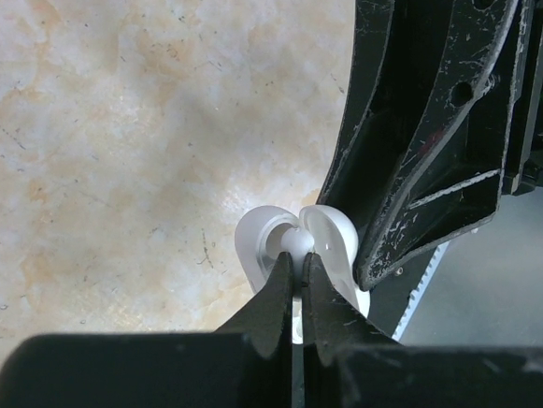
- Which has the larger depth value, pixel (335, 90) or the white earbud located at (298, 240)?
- Pixel (335, 90)
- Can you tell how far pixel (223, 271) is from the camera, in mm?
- ~324 mm
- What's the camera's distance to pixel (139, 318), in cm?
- ~29.3 cm
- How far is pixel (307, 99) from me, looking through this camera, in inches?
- ~14.3 in
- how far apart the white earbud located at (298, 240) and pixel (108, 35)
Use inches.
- ~8.8 in
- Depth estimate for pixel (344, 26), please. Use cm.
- ~38.4 cm
